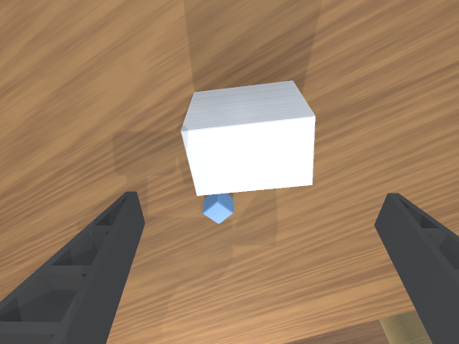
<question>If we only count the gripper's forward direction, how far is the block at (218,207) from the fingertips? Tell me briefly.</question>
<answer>Estimated 3.0 inches.</answer>
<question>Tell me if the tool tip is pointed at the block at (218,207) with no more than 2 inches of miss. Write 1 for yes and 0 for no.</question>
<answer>0</answer>
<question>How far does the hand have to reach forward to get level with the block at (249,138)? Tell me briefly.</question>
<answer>About 1.6 inches.</answer>
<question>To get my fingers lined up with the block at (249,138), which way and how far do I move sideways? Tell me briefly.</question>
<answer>Looks like 0.1 inches to the left.</answer>
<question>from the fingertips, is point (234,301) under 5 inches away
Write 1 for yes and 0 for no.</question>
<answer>0</answer>
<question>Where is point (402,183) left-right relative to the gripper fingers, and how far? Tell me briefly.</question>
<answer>Best guess: 5.0 inches to the right.</answer>
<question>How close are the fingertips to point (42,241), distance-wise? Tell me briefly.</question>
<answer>Around 10.0 inches to point (42,241).</answer>
